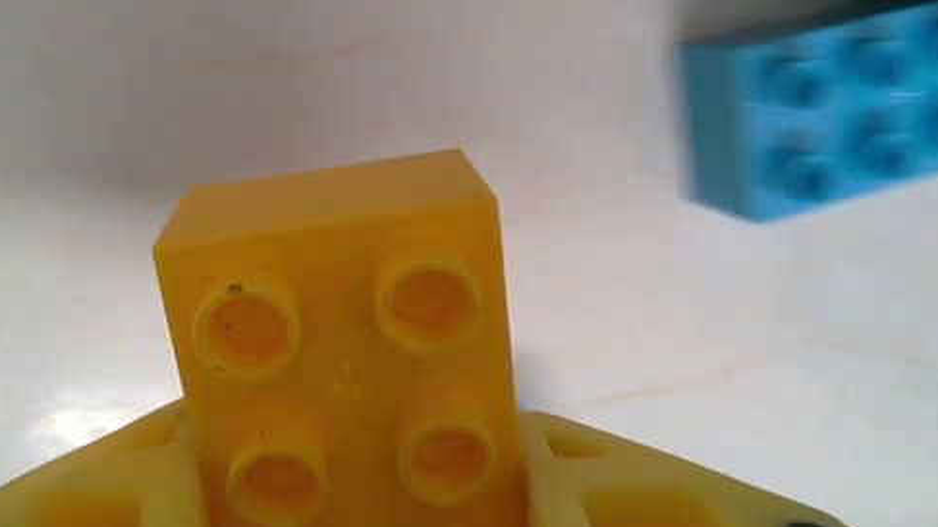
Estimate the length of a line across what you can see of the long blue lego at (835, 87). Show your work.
Physical span ≈ 3.1 cm
Edges: (824, 25), (855, 196)
Apparent span = sqrt((855 - 824)^2 + (196 - 25)^2) = 174 px
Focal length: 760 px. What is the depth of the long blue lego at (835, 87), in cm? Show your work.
Depth = focal length * physical span / apparent span = 760 * 3.1 / 174 = 13.5 cm
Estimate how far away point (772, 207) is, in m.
0.13
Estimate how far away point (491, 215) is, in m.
0.07
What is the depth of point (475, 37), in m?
0.13
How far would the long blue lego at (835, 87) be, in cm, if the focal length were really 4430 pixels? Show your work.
Depth = focal length * physical span / apparent span = 4430 * 3.1 / 174 = 78.9 cm
